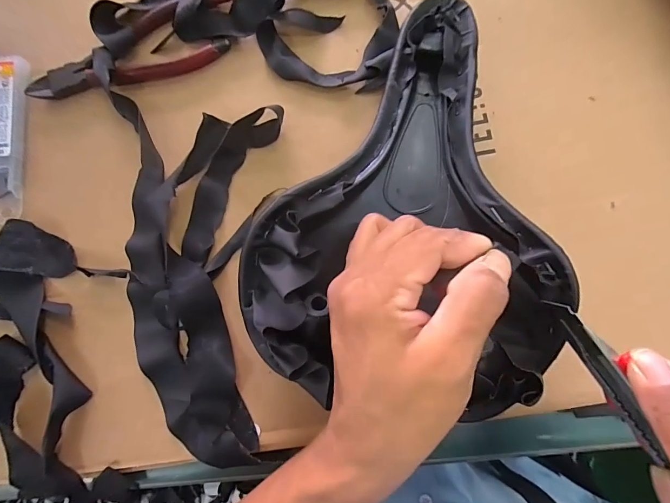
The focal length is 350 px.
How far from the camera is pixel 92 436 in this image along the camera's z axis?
0.732 ft

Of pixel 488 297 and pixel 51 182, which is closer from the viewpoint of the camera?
pixel 488 297

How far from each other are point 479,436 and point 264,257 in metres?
0.194

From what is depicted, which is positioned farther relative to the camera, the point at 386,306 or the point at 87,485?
the point at 87,485

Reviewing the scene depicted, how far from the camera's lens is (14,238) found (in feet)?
0.771

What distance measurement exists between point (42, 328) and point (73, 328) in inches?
0.85

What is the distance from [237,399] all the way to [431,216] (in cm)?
17.1

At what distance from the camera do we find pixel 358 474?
14.3 cm

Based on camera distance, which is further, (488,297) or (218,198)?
(218,198)

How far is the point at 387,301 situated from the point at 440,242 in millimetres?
33

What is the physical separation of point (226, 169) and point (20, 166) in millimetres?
156

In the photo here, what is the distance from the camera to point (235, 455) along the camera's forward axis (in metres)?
0.218

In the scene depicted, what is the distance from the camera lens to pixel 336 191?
193 millimetres

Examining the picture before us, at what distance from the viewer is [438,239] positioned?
0.481 feet

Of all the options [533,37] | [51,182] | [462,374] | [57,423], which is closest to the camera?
[462,374]

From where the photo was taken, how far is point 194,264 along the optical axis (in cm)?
23.3

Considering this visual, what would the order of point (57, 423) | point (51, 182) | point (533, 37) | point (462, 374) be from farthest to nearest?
point (533, 37), point (51, 182), point (57, 423), point (462, 374)

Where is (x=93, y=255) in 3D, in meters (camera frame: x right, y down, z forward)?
(-0.173, 0.003, 0.237)

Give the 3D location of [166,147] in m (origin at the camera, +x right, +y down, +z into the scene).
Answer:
(-0.126, -0.077, 0.251)

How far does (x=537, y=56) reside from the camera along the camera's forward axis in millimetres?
283

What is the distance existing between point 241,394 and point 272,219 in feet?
0.409

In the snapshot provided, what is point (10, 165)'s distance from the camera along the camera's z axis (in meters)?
0.239

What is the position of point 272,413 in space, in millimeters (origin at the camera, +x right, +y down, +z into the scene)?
(-43, 110, 233)
